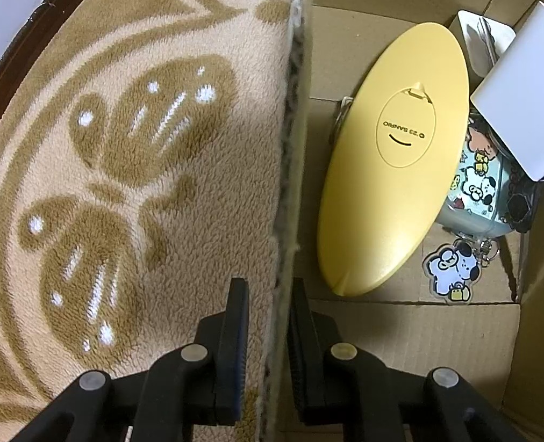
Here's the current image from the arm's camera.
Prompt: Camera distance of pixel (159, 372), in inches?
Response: Roughly 2.8 in from the viewpoint.

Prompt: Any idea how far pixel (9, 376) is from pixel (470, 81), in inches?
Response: Approximately 13.3 in.

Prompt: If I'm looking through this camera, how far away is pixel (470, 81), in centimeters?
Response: The camera is 14.4 cm from pixel (470, 81).

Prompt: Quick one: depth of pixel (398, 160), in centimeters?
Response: 13.0 cm from the camera.

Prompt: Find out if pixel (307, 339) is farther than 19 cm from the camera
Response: no

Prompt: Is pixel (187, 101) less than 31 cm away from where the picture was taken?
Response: yes

